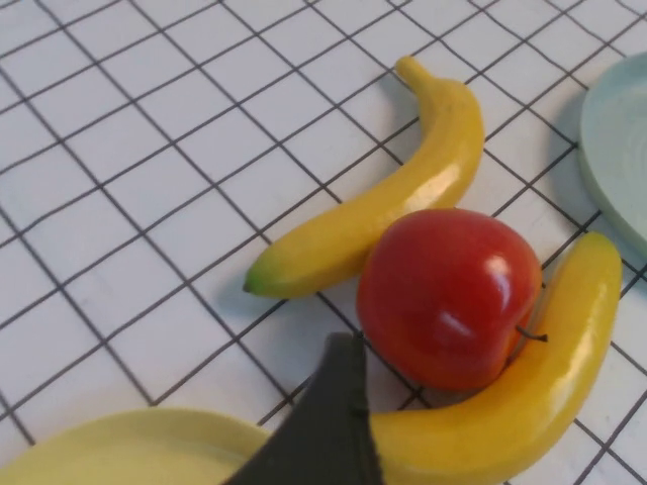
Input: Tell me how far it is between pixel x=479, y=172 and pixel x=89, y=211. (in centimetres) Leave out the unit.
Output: 22.4
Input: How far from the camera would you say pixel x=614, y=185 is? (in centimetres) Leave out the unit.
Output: 36.1
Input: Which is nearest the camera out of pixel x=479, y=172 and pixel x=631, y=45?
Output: pixel x=479, y=172
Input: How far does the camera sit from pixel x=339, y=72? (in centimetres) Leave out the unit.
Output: 39.7
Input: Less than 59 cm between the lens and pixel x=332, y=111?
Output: yep
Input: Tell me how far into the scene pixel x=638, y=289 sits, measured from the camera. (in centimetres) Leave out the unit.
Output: 33.1
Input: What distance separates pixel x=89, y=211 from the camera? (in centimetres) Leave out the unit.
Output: 33.7
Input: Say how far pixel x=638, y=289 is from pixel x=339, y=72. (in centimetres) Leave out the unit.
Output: 22.0
